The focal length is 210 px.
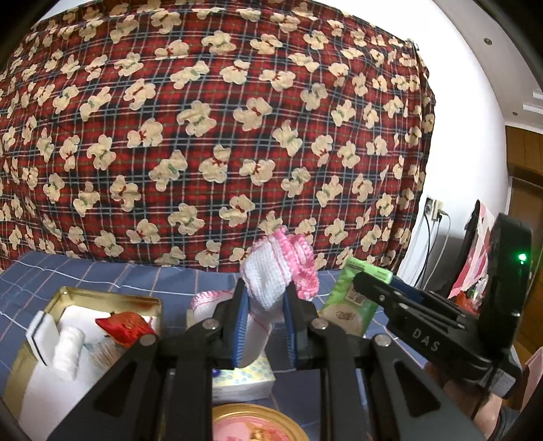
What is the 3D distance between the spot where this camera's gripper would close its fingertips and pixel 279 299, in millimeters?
24

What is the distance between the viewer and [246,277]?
116 millimetres

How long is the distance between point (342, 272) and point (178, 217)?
13.23 inches

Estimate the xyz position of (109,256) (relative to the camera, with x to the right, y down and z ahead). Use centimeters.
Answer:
(-36.4, 5.8, 38.1)

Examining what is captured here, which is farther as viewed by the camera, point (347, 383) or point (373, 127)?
point (373, 127)

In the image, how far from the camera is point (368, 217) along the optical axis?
563mm

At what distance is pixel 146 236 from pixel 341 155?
1.634 feet

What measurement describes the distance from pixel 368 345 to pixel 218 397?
18.7 centimetres

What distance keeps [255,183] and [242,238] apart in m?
0.128

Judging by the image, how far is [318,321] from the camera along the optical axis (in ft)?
0.260

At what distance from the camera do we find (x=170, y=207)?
1.263 feet

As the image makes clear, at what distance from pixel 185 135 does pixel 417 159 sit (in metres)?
0.670

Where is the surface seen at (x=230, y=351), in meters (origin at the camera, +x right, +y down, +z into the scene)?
(-0.013, 0.044, 0.067)

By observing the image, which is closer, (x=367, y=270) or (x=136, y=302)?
(x=367, y=270)

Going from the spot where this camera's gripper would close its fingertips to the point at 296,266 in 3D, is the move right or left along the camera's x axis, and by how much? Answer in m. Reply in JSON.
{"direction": "right", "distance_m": 0.019}

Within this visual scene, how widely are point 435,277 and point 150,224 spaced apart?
3.744 ft

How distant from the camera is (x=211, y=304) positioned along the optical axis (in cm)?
12.5

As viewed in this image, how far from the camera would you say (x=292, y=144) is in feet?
1.378

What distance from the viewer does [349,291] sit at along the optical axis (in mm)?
176

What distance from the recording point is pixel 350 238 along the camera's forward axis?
1.836 ft

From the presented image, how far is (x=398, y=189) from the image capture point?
56.7 centimetres

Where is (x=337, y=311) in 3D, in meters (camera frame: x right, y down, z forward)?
(0.065, 0.072, 0.170)

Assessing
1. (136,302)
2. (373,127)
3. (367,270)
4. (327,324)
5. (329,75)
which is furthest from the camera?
(373,127)

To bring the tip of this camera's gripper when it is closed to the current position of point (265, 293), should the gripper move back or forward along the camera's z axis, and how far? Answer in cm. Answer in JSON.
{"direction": "back", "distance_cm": 2.4}

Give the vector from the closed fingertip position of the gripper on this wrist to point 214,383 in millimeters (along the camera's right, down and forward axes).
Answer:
(-49, 113, 28)

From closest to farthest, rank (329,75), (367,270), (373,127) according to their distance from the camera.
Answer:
1. (367,270)
2. (329,75)
3. (373,127)

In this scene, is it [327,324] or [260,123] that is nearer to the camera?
[327,324]
